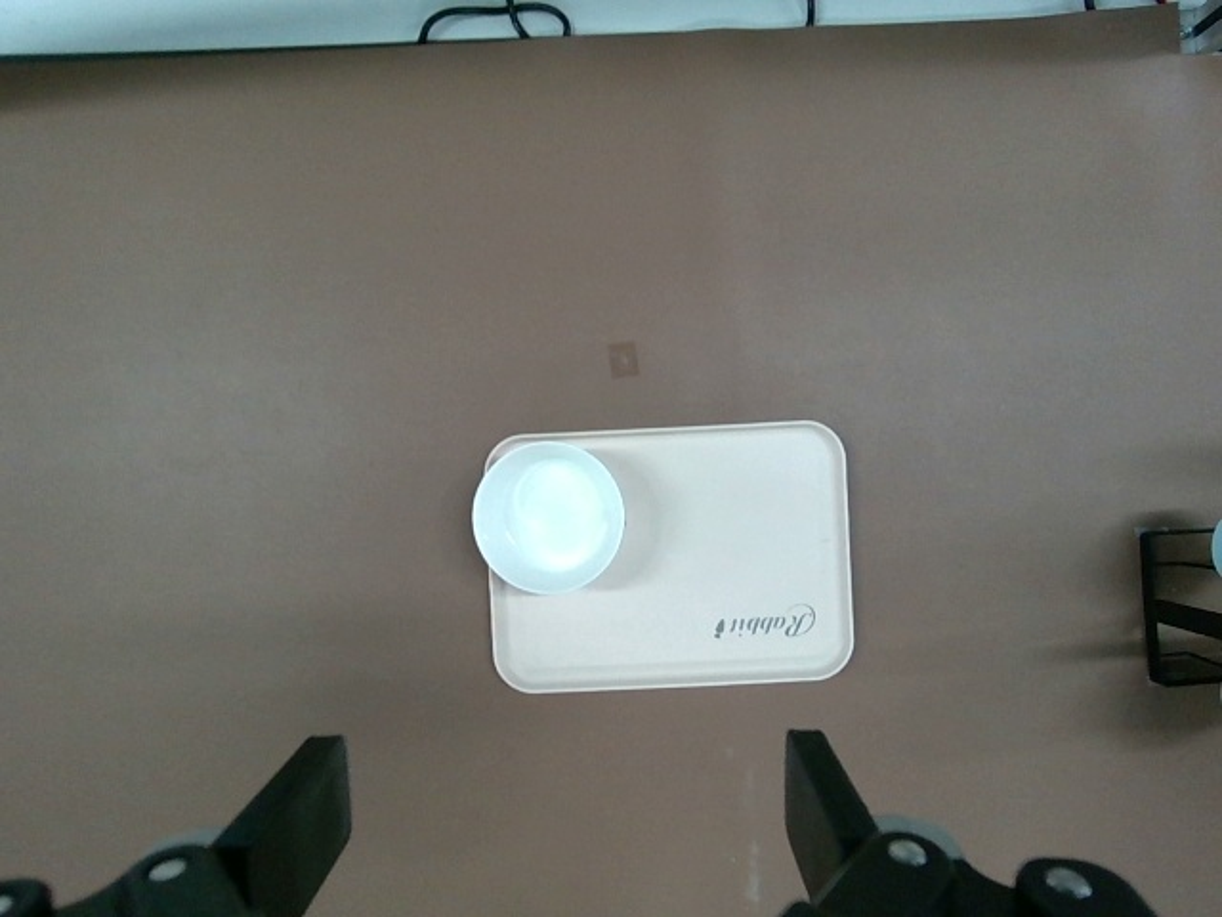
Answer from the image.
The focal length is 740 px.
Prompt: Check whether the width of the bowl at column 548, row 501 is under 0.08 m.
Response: Nope

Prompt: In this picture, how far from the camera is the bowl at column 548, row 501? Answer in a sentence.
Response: In this image, the depth of the bowl at column 548, row 501 is roughly 0.617 m.

